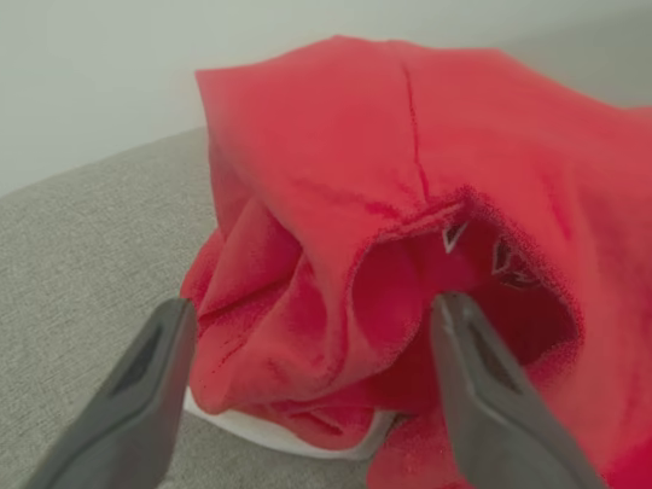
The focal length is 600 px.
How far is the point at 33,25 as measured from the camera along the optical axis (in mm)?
446

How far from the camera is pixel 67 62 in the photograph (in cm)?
47.1

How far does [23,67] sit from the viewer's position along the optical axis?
45.7 cm

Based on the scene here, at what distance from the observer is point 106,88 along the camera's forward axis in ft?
1.617

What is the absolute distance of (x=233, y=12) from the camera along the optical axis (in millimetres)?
526

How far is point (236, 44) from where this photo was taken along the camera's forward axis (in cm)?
53.7

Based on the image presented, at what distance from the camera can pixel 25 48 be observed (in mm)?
452

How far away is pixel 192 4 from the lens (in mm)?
504

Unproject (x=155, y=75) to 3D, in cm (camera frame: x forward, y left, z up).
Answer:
(50.9, 14.7, 14.5)
